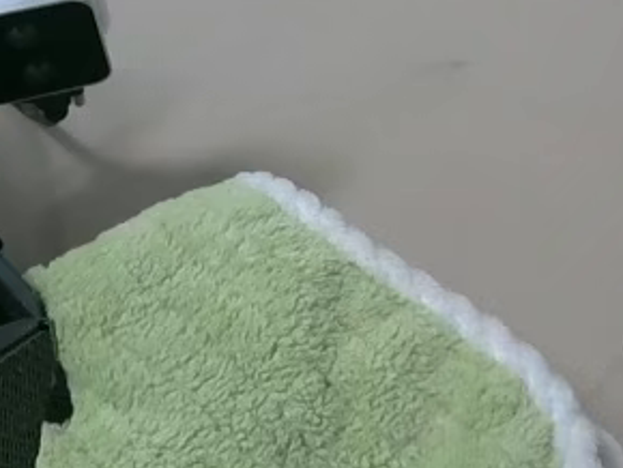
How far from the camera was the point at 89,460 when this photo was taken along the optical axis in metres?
0.18

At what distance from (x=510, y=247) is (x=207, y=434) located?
0.400 ft

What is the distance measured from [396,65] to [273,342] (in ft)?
0.56

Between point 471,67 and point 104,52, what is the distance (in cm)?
15.8

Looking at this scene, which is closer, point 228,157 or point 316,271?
point 316,271

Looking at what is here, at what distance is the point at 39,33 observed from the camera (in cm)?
21.0

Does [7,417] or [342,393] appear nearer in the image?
[7,417]

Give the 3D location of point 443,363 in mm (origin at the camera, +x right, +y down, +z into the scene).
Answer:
(28, 28, 185)

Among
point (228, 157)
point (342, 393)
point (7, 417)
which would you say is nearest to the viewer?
point (7, 417)

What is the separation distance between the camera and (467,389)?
17.9cm

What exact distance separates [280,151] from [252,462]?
14.0 cm

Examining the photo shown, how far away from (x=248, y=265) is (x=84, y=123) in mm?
126

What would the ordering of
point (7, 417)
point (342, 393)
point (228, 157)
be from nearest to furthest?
point (7, 417) < point (342, 393) < point (228, 157)

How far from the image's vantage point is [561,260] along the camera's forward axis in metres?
0.26

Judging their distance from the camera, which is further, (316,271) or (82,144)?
(82,144)

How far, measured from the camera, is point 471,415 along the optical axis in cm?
17.5

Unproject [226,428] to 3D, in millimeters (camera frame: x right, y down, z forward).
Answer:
(-18, 41, 178)

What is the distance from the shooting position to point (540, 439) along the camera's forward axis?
0.547 feet

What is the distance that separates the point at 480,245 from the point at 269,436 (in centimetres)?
10.9

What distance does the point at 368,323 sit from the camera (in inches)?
7.62

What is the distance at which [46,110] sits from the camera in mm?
286

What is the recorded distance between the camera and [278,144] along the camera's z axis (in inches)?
11.54

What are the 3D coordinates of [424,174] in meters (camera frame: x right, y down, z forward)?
(0.037, -0.019, 0.284)
